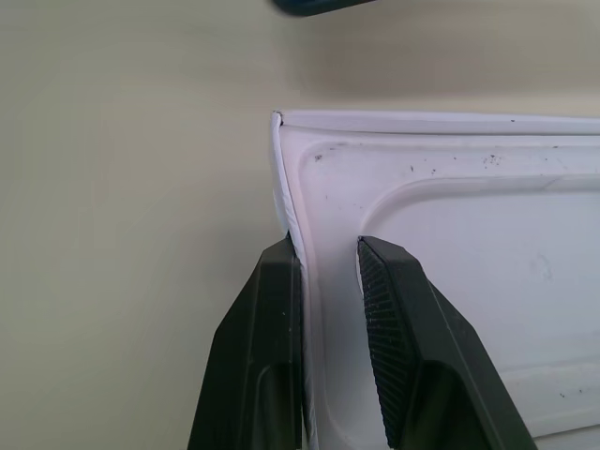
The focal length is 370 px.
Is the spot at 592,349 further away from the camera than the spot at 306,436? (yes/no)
yes

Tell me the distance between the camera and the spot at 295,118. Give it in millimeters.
about 106 mm

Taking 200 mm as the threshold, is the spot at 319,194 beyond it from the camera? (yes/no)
no

